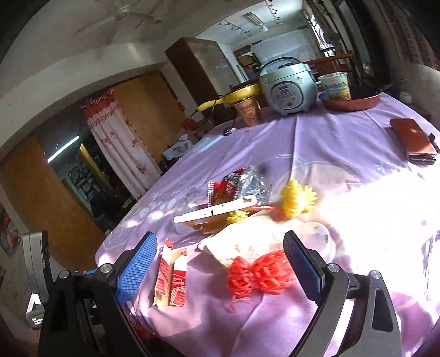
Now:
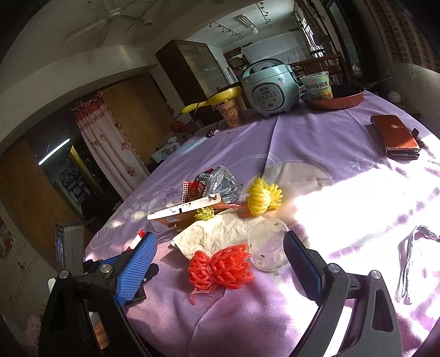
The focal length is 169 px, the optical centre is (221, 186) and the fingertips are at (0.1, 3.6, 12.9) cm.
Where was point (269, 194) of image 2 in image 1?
[303, 196]
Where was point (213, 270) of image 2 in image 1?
[256, 277]
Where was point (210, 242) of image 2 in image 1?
[246, 246]
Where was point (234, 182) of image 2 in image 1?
[263, 183]
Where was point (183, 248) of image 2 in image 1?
[217, 253]
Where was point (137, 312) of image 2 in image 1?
[165, 320]
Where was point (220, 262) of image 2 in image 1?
[264, 268]
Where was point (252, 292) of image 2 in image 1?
[293, 296]
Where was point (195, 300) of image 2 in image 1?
[234, 307]
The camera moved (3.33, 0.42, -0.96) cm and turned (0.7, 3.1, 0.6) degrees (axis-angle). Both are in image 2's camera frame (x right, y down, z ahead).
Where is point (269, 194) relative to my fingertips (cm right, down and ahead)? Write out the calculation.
In image 1: (303, 196)
Lens distortion: too large to triangulate
Estimated depth ≈ 20.4 cm
Right of the camera = (x − centre x) × depth / focal length = (269 − 221) × 20.4 / 169 = 5.8 cm
Down from the camera = (y − centre y) × depth / focal length = (194 − 186) × 20.4 / 169 = 1.0 cm
Offset = (right, down, depth) − fingertips = (5.8, 1.0, 20.4) − (0.1, 3.6, 12.9) = (5.7, -2.6, 7.5) cm
Would closing now pinch that exact spot? no
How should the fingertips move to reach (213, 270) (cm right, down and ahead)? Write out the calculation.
In image 1: (256, 277)
Lens distortion: too large to triangulate
Estimated depth ≈ 14.7 cm
Right of the camera ≈ -0.7 cm
Down from the camera ≈ 8.0 cm
Offset = (right, down, depth) − fingertips = (-0.7, 8.0, 14.7) − (0.1, 3.6, 12.9) = (-0.8, 4.4, 1.8) cm
Would closing now pinch that exact spot? no
